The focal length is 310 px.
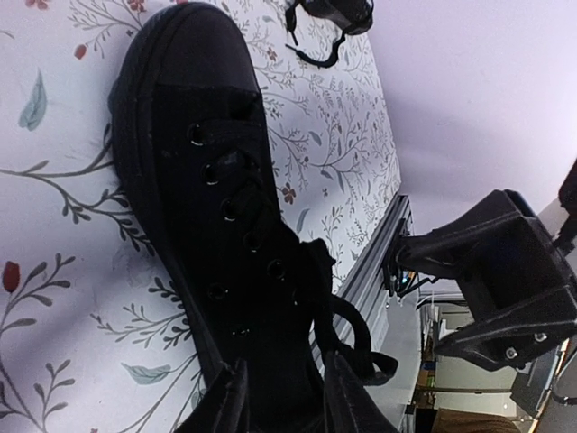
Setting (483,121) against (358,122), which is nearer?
(358,122)

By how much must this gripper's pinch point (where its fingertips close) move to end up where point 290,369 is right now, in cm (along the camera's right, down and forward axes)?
(0.2, 2.0, 3.5)

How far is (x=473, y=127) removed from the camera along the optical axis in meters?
0.578

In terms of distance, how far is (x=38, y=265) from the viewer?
90 mm

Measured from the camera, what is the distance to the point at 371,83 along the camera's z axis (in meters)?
0.529

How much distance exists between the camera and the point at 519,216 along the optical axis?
14.1 cm

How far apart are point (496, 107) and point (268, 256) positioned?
2.185 feet

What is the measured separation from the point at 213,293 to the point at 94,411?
0.080 meters

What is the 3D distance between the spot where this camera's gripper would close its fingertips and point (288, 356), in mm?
37

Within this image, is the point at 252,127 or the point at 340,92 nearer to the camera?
the point at 252,127

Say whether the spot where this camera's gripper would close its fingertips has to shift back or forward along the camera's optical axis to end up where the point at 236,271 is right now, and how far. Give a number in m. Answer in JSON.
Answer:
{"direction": "forward", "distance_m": 0.028}

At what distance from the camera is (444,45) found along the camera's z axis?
0.530 meters

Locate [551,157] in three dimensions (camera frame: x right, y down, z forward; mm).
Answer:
(607, -125, 514)

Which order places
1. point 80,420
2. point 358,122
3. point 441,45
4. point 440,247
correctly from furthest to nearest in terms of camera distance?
point 441,45, point 358,122, point 440,247, point 80,420

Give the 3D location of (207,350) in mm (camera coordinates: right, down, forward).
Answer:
(-41, 72, 146)

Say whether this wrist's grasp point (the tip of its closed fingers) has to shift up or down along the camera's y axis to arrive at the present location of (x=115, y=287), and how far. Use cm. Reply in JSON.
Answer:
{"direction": "up", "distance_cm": 1.9}

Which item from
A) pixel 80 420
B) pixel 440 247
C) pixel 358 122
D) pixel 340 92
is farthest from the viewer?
pixel 358 122

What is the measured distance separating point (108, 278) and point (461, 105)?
69.8 cm

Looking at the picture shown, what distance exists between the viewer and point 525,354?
4.81 inches

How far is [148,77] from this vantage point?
102 mm

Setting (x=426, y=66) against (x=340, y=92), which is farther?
(x=426, y=66)

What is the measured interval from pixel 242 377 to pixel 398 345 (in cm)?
56.9

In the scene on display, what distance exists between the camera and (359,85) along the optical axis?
455 millimetres

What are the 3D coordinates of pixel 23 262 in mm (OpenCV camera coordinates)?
(-98, 19, 85)

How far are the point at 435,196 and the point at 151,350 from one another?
0.709 m

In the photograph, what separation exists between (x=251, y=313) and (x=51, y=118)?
11.7cm

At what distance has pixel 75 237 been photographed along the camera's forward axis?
0.345 feet
